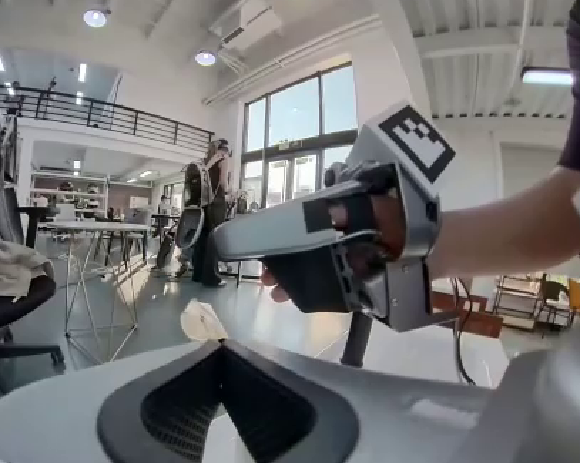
The estimated depth of the spot at x=56, y=146 from the camera is 10 feet.
From the camera's viewpoint, the closer of the spot at x=167, y=83 and the spot at x=66, y=133 is the spot at x=66, y=133.
The estimated distance from the spot at x=138, y=351 to the spot at x=66, y=133 is 18 feet.
The depth at the spot at x=138, y=351 is 3 feet.
Measured from the camera, the spot at x=90, y=73 is 10 feet away.
Of the spot at x=251, y=335 and the spot at x=241, y=141, nearest the camera position is the spot at x=251, y=335.
